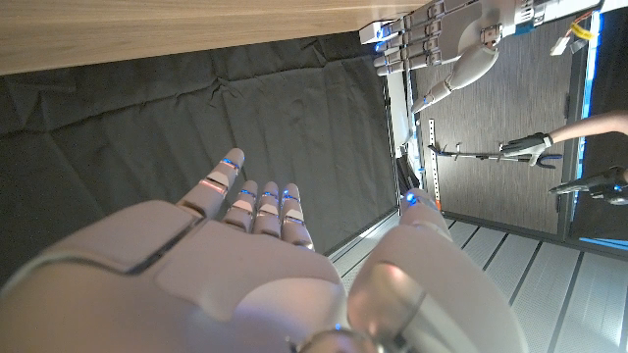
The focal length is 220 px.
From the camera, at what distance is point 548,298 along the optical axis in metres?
1.261

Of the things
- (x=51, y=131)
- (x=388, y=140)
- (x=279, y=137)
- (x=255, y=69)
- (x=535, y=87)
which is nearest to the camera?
(x=51, y=131)

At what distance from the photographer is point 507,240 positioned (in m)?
1.624

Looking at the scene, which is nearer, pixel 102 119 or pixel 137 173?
pixel 102 119

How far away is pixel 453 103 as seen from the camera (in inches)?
73.07

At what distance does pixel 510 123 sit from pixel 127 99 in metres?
2.213

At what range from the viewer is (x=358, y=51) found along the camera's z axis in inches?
34.93

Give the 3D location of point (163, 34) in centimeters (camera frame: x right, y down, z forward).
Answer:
(-27.8, -25.9, 41.4)

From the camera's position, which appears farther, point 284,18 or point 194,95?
point 194,95

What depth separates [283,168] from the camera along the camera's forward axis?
85.1cm

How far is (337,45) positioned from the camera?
0.829m

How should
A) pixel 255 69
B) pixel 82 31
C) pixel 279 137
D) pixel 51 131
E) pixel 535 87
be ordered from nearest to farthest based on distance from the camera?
pixel 82 31 → pixel 51 131 → pixel 255 69 → pixel 279 137 → pixel 535 87

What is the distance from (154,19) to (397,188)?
1146mm

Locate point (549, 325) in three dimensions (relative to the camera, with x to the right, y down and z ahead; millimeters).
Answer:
(1284, 710, 1170)

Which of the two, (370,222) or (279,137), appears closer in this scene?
(279,137)

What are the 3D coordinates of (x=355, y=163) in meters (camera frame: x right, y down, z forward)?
(0.214, -0.080, 1.009)

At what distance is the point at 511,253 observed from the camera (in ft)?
5.054

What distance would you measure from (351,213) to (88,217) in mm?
929

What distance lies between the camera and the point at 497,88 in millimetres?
1602

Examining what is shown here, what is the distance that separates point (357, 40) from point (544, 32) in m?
1.394

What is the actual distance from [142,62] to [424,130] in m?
2.165

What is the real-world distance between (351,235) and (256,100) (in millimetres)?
740

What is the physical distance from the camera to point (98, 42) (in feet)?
1.233
